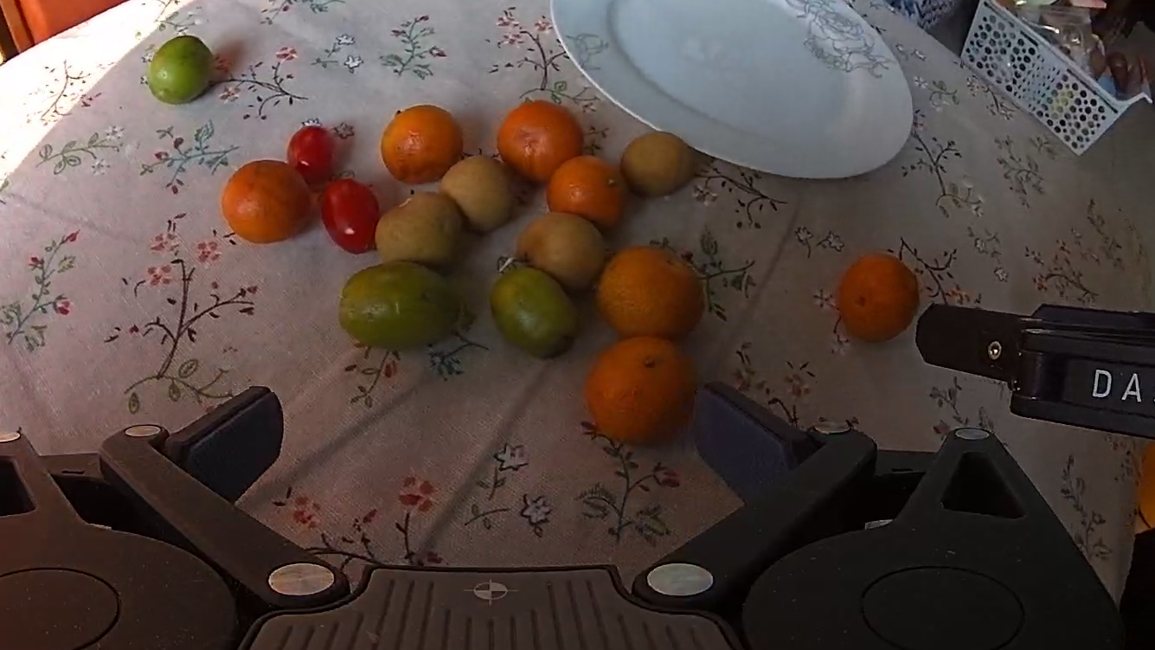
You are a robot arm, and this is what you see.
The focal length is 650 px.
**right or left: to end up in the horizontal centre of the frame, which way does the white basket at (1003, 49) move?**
Left.

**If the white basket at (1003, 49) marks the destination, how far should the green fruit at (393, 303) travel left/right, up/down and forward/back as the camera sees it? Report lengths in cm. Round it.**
Right by 102 centimetres, up by 38 centimetres, forward by 73 centimetres.

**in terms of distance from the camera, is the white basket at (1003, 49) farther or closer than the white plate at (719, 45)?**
Farther.

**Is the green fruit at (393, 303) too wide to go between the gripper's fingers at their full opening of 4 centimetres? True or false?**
False.

